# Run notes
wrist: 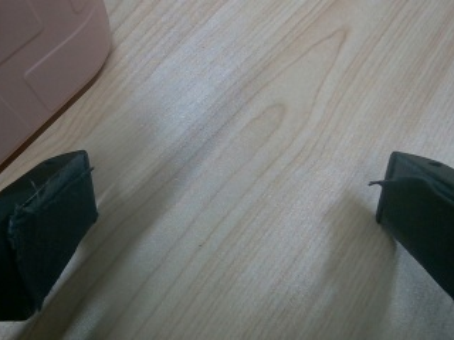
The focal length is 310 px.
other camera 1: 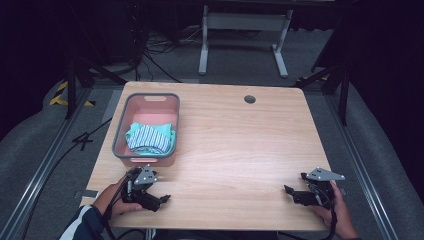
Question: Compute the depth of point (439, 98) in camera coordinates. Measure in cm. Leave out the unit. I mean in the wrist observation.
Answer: 12.1

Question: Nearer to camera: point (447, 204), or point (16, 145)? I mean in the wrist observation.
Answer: point (447, 204)

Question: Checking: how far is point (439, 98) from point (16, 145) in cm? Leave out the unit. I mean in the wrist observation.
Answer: 15.4

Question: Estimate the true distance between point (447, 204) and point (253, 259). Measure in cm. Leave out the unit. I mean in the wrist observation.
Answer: 5.1

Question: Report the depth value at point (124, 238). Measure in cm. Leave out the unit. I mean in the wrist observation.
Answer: 9.4

